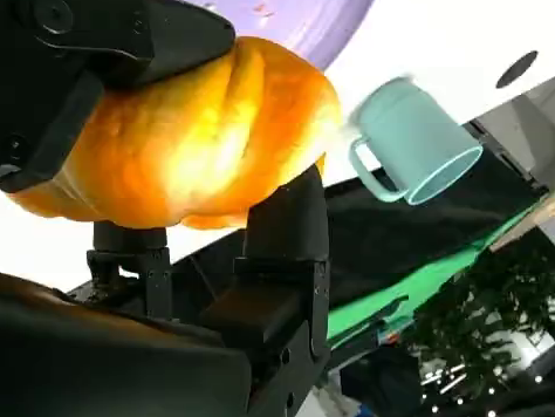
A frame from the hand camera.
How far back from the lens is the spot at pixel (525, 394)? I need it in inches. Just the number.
157.0

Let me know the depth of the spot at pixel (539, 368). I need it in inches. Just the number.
155.6

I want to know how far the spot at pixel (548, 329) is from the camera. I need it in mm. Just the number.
3662

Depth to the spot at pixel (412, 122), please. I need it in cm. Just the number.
40.2

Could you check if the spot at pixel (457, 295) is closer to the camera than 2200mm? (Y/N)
N

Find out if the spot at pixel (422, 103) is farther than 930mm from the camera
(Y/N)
N

